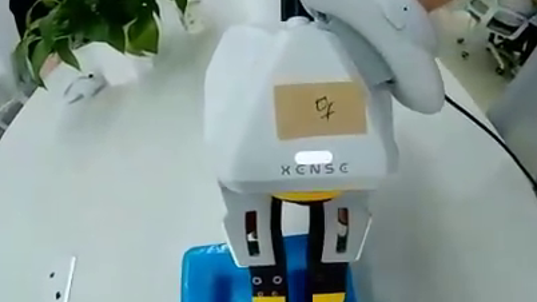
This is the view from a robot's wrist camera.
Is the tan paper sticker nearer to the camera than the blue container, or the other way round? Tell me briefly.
The tan paper sticker, it seems.
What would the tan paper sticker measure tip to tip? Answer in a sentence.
I make the tan paper sticker about 0.025 metres.
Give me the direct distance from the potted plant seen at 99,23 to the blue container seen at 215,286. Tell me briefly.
About 0.432 metres, straight-line.
